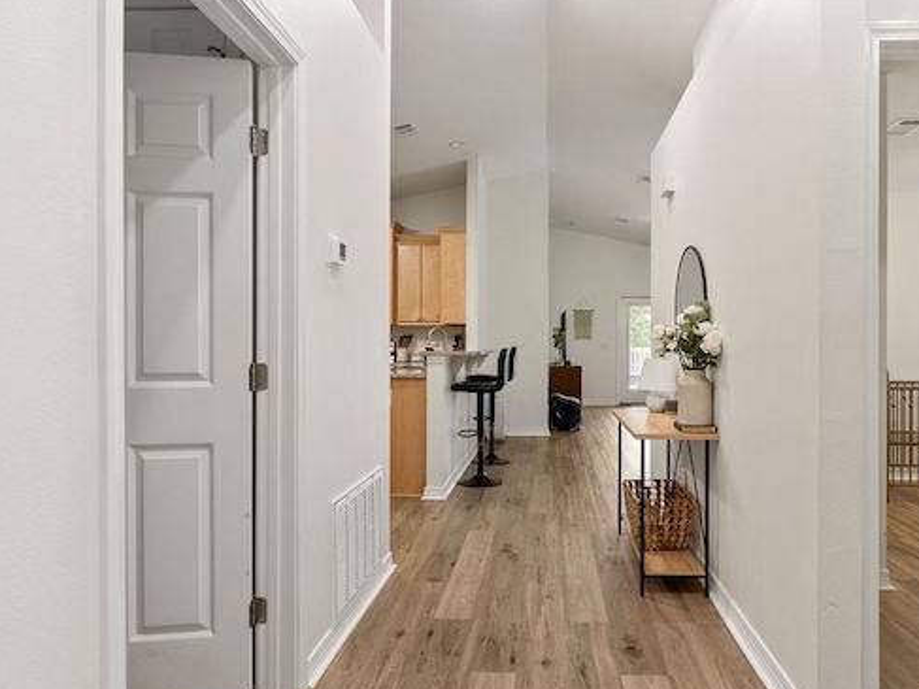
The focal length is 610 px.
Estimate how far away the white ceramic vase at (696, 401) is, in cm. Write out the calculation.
Edge pixels: (694, 369), (694, 427)
True span ≈ 28.6 cm
Apparent span = 427 - 369 = 58 px
Distance from the camera = focal length * true span / apparent span = 610 * 28.6 / 58 = 300.8 cm
